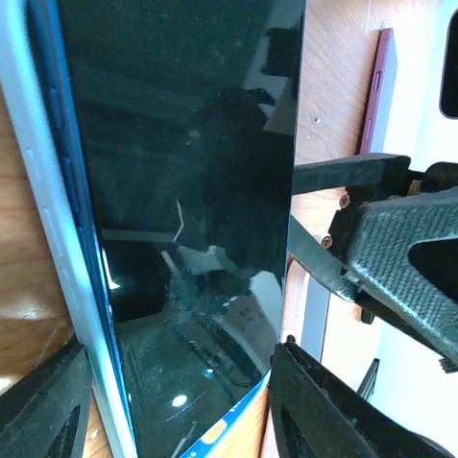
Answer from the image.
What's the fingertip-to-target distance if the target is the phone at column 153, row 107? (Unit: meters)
Approximately 0.063 m.
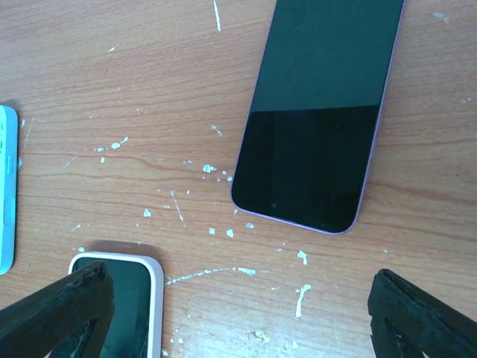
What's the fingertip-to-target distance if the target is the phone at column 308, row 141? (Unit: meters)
Approximately 0.091 m.
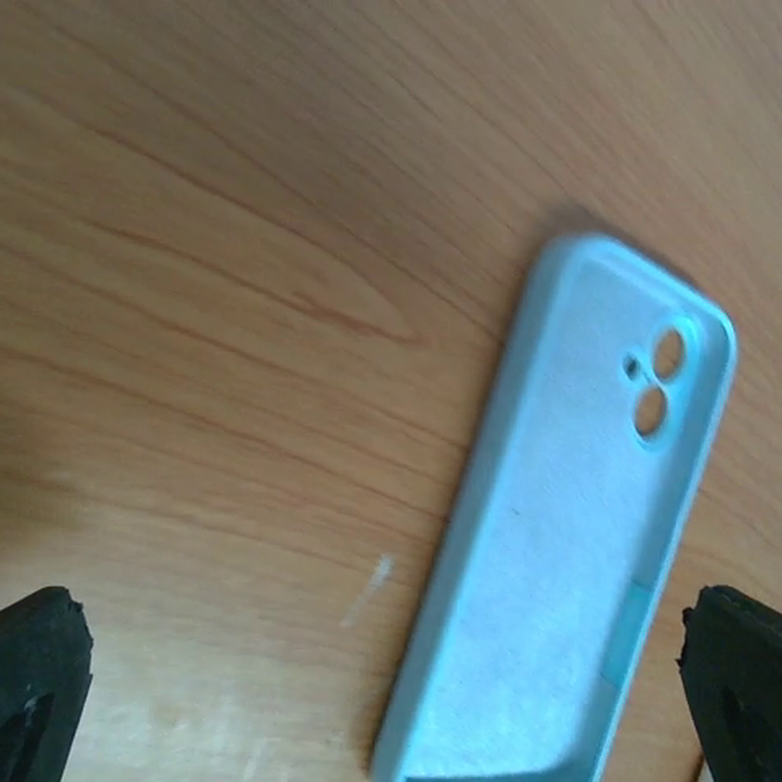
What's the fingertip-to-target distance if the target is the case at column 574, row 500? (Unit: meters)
Approximately 0.094 m.
